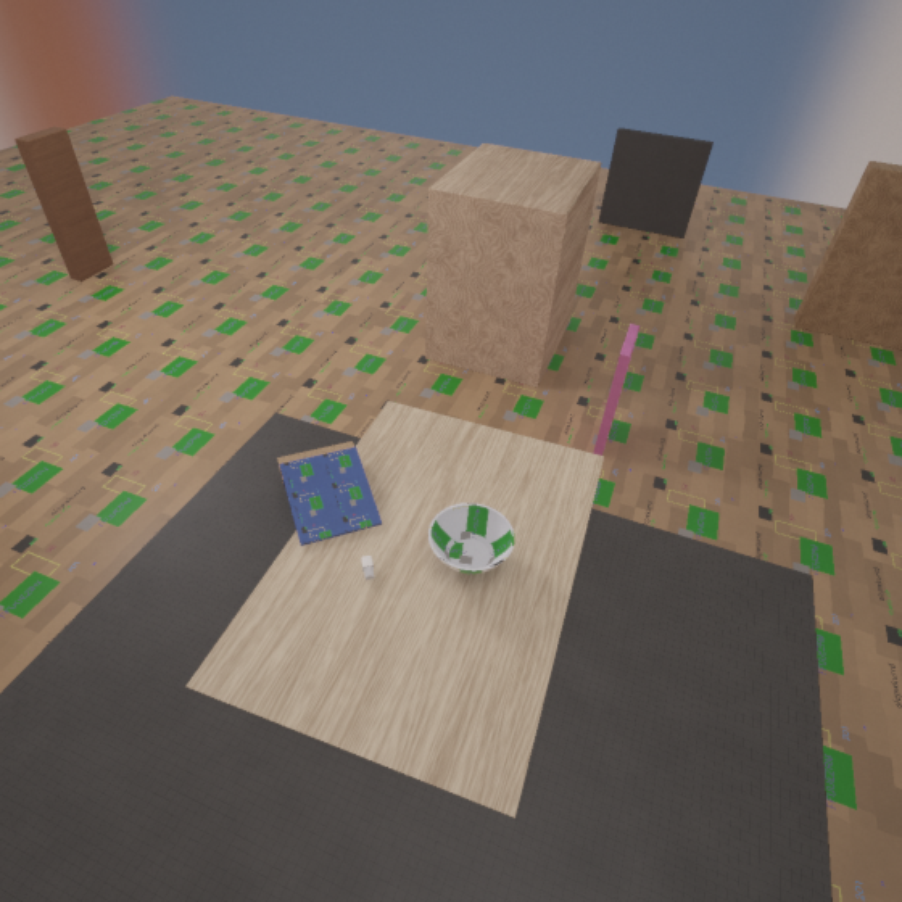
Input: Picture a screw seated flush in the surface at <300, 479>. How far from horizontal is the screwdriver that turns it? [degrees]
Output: 76
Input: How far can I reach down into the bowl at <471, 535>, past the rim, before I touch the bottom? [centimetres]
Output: 4.2
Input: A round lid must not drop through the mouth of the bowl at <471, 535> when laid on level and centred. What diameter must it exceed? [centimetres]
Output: 10.7
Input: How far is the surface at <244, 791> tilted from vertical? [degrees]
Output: 90
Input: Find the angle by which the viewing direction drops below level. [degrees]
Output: 43
